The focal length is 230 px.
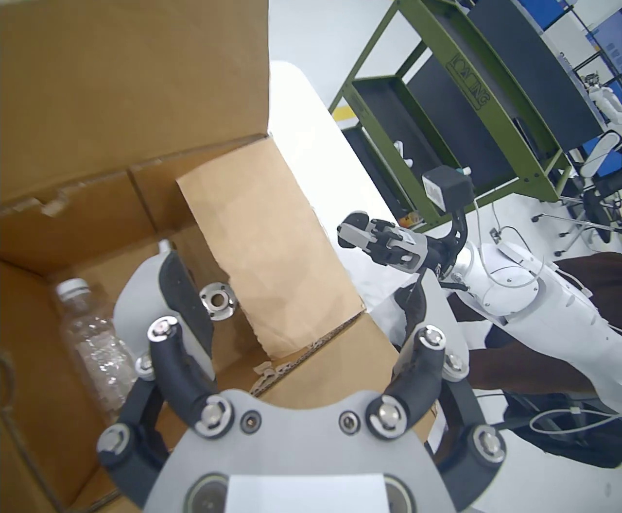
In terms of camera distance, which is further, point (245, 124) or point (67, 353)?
point (67, 353)

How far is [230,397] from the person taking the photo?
6.1cm

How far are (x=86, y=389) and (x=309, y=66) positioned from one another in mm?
1943

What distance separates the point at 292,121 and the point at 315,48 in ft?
5.348

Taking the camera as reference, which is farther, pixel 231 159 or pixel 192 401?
pixel 231 159

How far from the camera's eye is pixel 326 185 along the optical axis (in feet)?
1.616

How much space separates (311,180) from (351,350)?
356mm

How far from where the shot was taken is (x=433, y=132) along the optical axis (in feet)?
3.361

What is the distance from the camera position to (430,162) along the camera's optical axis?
3.301ft

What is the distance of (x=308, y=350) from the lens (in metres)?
0.227

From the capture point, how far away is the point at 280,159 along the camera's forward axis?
0.261 m

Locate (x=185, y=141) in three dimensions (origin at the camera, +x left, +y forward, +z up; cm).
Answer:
(11.0, 21.1, 11.0)

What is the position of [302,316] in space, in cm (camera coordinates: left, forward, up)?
(0.1, 24.2, -6.1)

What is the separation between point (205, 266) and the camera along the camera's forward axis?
356 millimetres

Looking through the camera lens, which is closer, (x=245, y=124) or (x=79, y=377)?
(x=245, y=124)

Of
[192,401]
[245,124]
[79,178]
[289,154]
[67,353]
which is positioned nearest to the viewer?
[192,401]

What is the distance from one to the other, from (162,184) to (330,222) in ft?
1.016

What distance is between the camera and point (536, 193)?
1.950 ft

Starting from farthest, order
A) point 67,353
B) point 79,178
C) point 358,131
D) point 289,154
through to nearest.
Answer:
point 358,131
point 289,154
point 67,353
point 79,178

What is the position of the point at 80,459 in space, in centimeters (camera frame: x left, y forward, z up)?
(22.8, 20.8, -20.6)

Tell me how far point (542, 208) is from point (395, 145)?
8.548 ft

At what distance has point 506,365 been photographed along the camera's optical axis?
26.98 inches

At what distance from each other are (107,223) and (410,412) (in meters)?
0.325
